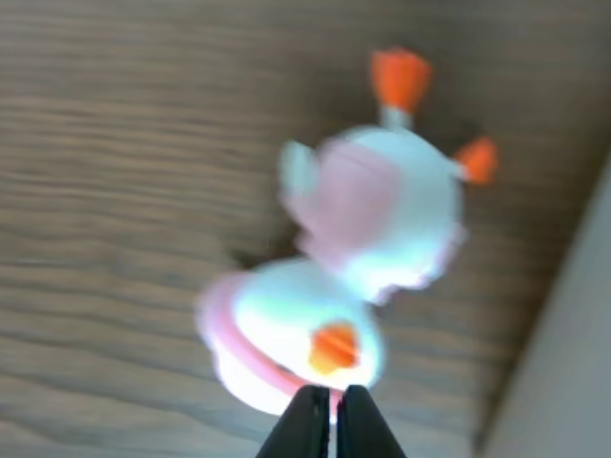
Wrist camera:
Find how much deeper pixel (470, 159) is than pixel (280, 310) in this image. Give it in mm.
roughly 31 millimetres
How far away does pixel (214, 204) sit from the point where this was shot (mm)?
roughly 213 millimetres
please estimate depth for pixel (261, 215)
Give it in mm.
roughly 212 millimetres
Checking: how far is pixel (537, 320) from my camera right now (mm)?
roughly 201 millimetres
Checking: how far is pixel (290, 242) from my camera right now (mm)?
roughly 210 millimetres
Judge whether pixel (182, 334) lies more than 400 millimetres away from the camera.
no
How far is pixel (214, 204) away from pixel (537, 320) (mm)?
roughly 138 millimetres
